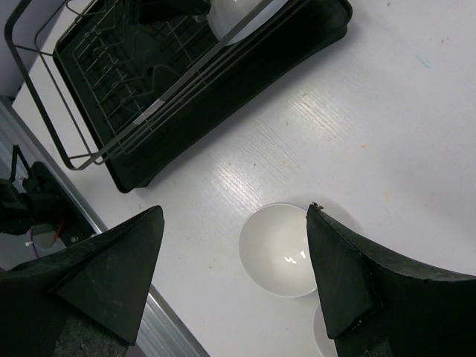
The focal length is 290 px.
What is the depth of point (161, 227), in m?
0.147
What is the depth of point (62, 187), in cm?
56.8
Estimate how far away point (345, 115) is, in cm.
38.9
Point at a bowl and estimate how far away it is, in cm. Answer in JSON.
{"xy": [275, 258], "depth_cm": 42.9}
